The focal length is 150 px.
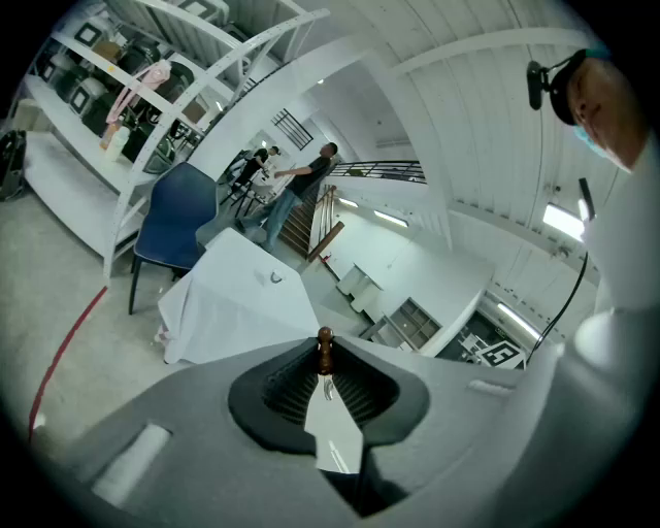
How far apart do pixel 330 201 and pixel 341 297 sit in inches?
134.97

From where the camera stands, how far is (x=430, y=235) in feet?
11.961

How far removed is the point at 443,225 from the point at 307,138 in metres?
5.571

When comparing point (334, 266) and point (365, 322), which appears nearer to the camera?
point (365, 322)

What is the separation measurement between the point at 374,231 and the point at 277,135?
4909 mm

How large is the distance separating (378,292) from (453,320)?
1690 mm

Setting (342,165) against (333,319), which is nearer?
(333,319)

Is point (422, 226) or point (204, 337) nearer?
point (204, 337)

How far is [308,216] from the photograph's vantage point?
497.7 cm

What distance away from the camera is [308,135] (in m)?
4.888

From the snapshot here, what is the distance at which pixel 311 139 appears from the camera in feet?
16.511

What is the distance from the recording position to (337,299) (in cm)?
328.8

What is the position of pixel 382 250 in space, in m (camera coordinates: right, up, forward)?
(1.591, 0.405, 4.398)

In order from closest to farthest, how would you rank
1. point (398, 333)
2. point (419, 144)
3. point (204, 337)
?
point (204, 337), point (419, 144), point (398, 333)

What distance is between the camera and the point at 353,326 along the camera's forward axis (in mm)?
2937

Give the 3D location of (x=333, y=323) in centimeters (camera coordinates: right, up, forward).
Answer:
(10.8, -104.1, 263.2)

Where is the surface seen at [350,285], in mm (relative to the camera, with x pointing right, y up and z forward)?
(608, -570, 4137)

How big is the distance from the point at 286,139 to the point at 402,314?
21.842 feet

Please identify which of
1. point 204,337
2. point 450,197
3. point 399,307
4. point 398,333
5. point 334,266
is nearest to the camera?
point 204,337

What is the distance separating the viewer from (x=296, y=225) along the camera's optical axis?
170.76 inches

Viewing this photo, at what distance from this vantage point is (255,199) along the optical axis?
2880 mm

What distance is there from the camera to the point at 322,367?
0.095 metres

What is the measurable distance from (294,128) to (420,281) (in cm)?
645.1
